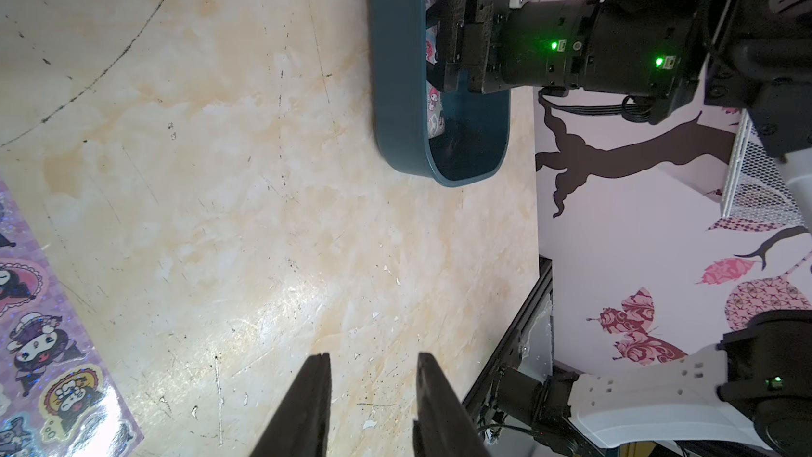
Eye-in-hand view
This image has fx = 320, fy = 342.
What is the two-direction offset between the gripper axis and the purple sticker sheet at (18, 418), in cm? Number only. Positive means right and down.
=> [-15.6, +6.2]
Is the gripper going to be short of the purple sticker sheet even after moving 1.1 cm in the direction it points?
=> Yes
